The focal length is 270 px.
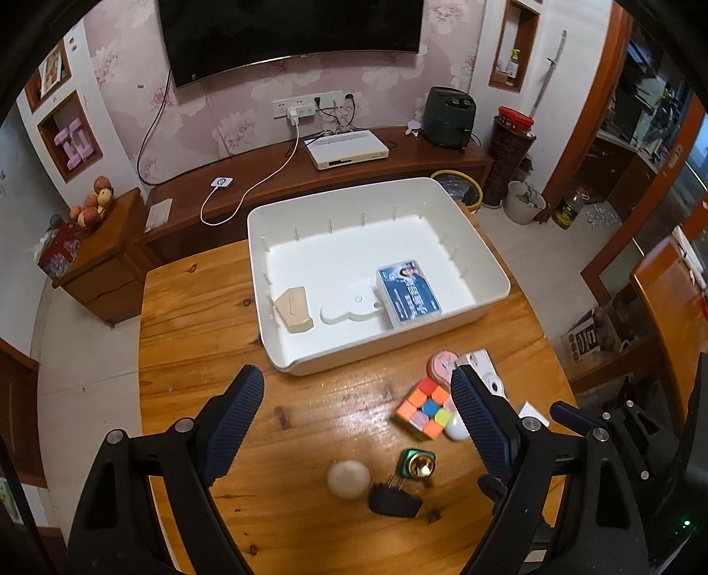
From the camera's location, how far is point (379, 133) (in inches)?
45.13

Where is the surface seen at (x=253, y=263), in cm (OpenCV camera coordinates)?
(-11.9, -3.8, 30.3)

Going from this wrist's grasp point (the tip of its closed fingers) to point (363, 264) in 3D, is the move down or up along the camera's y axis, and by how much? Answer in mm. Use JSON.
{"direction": "up", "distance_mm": 81}

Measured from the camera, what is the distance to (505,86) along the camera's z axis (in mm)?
974

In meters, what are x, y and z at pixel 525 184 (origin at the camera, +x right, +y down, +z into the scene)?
(1.016, -0.666, 1.290)

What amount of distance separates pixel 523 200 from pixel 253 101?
150.2 centimetres

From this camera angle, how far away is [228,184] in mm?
920

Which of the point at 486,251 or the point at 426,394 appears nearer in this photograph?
the point at 426,394

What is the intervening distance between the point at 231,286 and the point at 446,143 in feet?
3.820

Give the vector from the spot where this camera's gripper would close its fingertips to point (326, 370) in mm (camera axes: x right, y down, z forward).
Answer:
(-34, 57, 193)

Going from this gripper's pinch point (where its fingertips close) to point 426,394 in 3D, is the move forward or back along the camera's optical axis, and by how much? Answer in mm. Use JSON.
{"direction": "forward", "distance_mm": 131}

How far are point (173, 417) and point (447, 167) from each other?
4.152ft

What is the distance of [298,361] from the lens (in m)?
0.250

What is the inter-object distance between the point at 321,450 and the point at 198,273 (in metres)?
0.325

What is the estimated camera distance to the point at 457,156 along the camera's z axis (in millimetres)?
1083

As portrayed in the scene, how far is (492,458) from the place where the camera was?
0.067 meters

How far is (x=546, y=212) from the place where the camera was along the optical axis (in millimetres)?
1306

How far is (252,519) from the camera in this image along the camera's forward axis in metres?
0.221

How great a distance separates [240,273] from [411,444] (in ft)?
1.110

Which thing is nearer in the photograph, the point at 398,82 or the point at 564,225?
the point at 398,82

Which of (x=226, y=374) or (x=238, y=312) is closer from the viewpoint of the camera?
(x=226, y=374)

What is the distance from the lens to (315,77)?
86.6 centimetres

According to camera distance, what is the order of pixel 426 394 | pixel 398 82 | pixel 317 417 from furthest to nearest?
pixel 398 82 > pixel 317 417 > pixel 426 394

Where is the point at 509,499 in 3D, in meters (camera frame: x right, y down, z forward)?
(0.037, 0.049, 0.043)

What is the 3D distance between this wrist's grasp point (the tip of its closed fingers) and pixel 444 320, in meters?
0.187

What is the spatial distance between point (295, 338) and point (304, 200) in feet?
0.630

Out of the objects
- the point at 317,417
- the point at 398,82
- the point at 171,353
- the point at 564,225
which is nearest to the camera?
the point at 317,417
